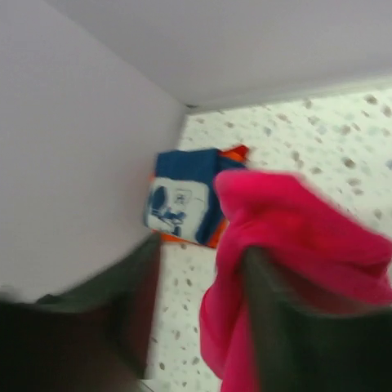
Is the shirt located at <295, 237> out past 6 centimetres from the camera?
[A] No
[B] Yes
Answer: B
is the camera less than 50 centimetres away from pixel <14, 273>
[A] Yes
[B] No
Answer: B
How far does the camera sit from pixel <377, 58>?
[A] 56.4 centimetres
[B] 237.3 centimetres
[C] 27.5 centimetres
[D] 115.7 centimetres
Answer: A
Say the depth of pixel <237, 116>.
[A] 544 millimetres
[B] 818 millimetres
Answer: B
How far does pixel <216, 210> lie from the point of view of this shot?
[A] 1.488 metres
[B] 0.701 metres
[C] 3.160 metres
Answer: B
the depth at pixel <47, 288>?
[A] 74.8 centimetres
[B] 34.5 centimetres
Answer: A
